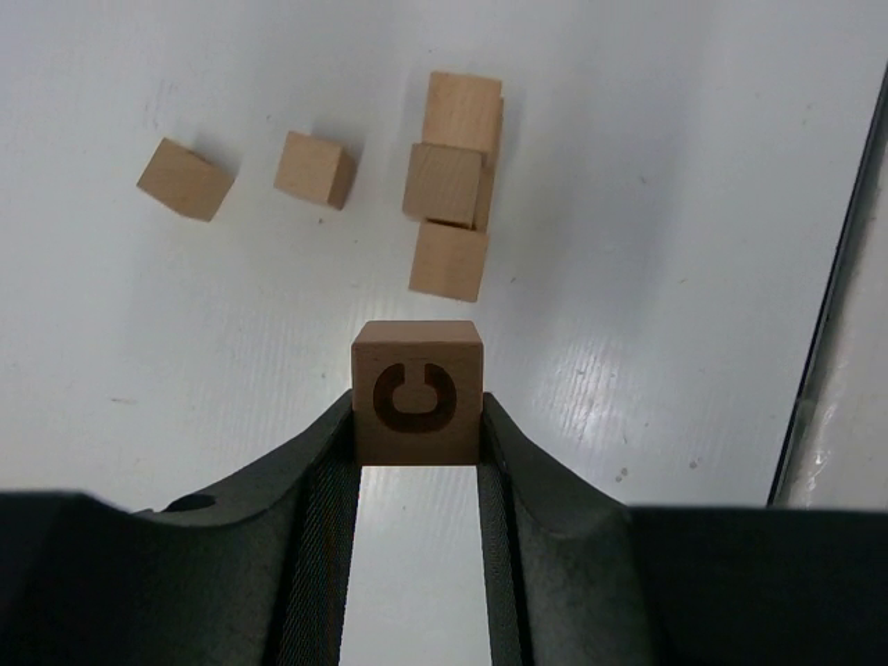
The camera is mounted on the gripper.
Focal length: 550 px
**Question:** Is the plain light-tan wooden cube at x=315, y=169 too wide relative to a 2cm gripper opening?
**Answer:** Yep.

**Question:** To get to the plain light-tan wooden cube at x=315, y=169, does the block at x=418, y=371 need to travel up or down in the frame?
**Answer:** Up.

**Question:** Measured from the camera, is the plain light-tan wooden cube at x=315, y=169 farther or closer than the block at x=418, y=371?
**Answer:** Farther.

